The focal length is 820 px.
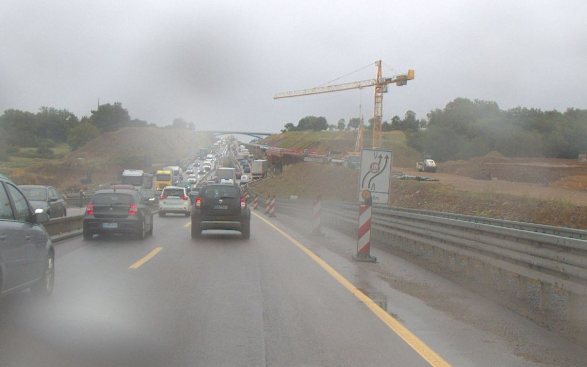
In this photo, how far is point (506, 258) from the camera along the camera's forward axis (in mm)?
13295

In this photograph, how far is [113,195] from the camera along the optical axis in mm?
22283

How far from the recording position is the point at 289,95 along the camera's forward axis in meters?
28.1

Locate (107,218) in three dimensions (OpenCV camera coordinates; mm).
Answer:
(-5062, 899, 22097)

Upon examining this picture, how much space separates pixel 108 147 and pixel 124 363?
15.9 metres

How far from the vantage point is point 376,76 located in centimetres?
1808

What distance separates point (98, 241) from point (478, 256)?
11310 mm

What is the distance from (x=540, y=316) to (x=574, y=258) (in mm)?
884

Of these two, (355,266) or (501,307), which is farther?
(355,266)

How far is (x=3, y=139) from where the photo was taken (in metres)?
7.49

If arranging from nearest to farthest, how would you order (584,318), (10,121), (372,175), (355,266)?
(10,121)
(584,318)
(355,266)
(372,175)

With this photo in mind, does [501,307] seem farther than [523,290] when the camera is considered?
No

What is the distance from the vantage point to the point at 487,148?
3120 cm

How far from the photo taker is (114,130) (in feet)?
72.9

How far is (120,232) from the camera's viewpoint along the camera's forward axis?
72.9 ft

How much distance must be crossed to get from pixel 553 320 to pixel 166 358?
5.45 metres

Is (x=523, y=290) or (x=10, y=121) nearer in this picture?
(x=10, y=121)

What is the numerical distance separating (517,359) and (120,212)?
52.5 feet

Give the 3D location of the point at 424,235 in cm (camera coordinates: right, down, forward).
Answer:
(308, 118, 1956)

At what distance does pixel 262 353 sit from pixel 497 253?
23.9ft

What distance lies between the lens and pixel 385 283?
17970 millimetres

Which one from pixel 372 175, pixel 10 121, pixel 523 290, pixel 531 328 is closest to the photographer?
pixel 10 121

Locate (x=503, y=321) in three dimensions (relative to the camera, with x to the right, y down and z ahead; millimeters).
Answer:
(2496, 1563, 9917)
